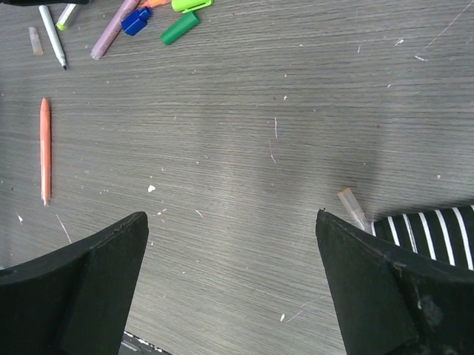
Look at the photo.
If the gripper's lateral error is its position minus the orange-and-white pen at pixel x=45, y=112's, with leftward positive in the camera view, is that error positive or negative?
negative
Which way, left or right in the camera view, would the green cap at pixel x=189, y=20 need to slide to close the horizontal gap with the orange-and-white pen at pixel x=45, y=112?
left
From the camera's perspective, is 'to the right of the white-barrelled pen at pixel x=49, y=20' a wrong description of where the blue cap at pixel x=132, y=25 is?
no
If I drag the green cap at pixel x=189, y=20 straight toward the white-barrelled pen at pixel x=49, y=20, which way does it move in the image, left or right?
left
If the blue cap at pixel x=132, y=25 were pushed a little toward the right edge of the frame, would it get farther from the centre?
no
